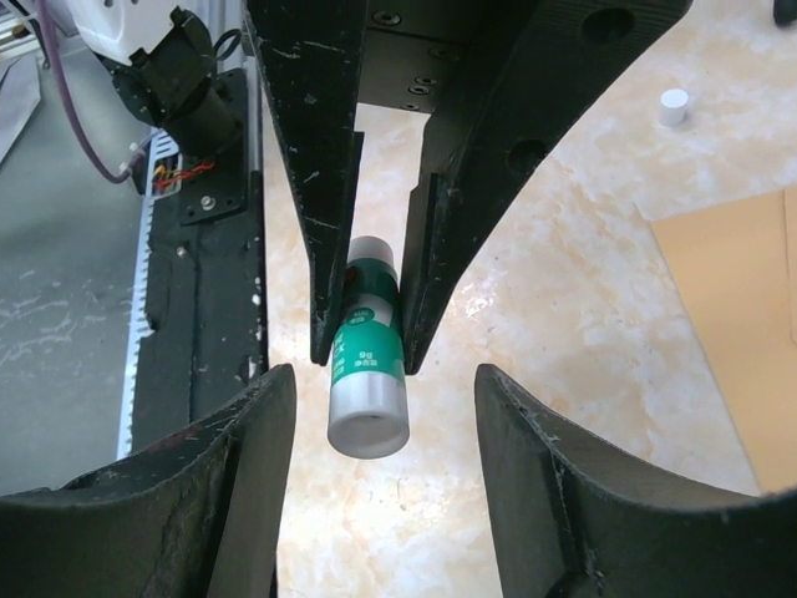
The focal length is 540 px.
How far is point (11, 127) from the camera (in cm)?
67.1
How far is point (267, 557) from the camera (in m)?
0.111
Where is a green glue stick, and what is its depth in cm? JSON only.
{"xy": [367, 429], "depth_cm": 12.5}
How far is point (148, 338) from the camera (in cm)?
47.0
